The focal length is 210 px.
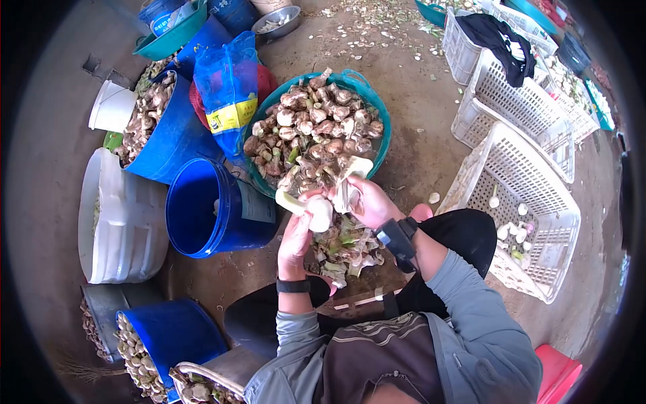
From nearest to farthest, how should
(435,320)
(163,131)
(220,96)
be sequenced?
(435,320) → (163,131) → (220,96)

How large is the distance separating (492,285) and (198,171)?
1.226m

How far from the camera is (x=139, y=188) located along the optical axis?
2.482 ft

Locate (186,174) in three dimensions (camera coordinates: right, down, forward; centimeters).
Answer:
(-47.5, -10.6, 61.9)

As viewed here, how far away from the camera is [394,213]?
337 millimetres

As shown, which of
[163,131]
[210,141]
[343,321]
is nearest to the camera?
[343,321]

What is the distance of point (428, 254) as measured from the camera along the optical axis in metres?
0.298

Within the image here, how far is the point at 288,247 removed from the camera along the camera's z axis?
0.371 metres

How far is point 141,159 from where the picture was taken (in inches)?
23.57

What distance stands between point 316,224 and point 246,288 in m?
0.696

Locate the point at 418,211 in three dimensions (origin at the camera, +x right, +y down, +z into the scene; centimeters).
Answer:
(35.0, 2.5, 67.0)

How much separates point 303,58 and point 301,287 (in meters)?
1.187

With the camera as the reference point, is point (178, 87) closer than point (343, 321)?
No

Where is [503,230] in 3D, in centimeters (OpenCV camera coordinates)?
(73.0, 10.5, 57.5)

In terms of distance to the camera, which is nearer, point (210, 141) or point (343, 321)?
point (343, 321)

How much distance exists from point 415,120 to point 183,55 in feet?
3.969

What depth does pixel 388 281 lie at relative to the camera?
2.339ft

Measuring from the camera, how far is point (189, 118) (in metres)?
0.688

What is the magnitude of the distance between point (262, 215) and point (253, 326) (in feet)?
1.275

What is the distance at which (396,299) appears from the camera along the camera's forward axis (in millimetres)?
428

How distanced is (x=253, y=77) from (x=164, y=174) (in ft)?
1.934

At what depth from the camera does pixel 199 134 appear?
767mm

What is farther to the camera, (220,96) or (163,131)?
(220,96)
